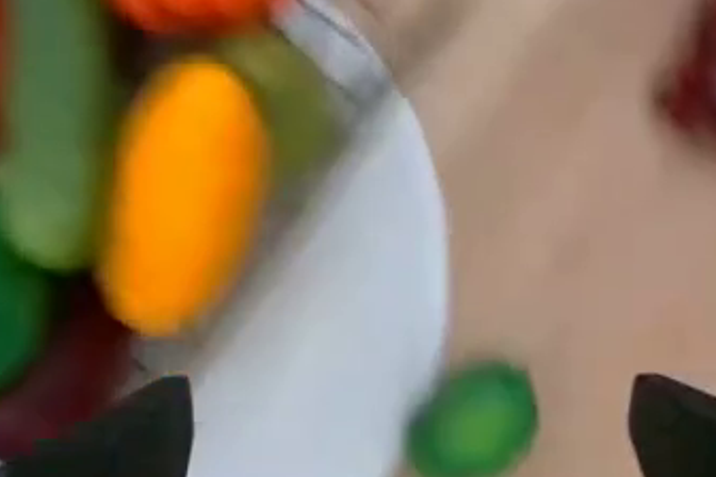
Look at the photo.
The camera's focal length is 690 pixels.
Q1. Where does the lime at pixel (474,422) sit laterally compared with the fingertips? Use a full sentence.
A1. The lateral shift required before the jaws line up with the lime at pixel (474,422) is 4.1cm to the right.

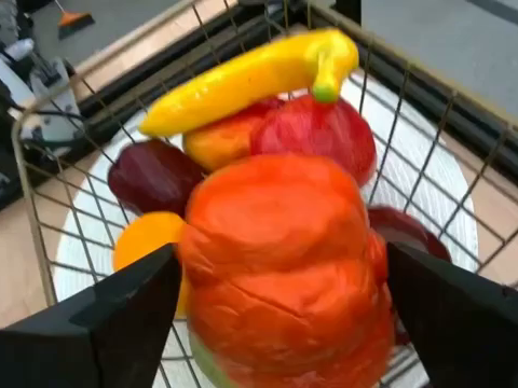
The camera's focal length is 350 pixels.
Q2. Where does the orange pepper at pixel (278,268) sit laterally compared with the fingertips? Use a full sentence.
A2. The lateral shift required before the jaws line up with the orange pepper at pixel (278,268) is 0.3cm to the left.

